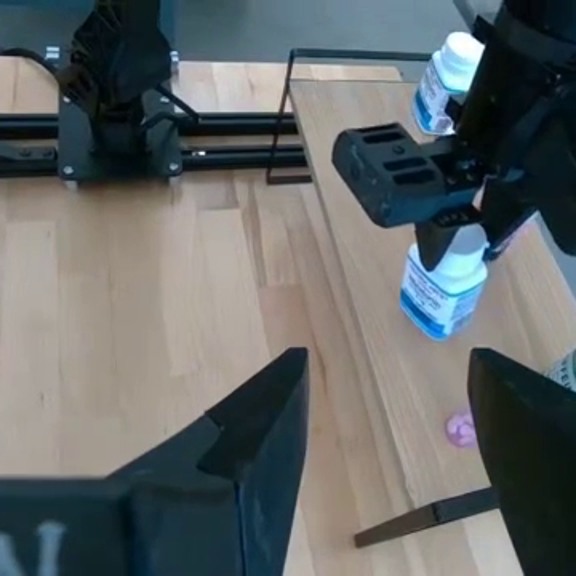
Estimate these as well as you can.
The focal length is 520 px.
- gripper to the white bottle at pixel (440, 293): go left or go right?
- Right.
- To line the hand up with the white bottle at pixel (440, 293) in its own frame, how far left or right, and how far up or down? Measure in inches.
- 2.3 inches to the right, 2.7 inches down.
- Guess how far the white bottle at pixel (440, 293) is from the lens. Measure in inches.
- 13.3 inches.
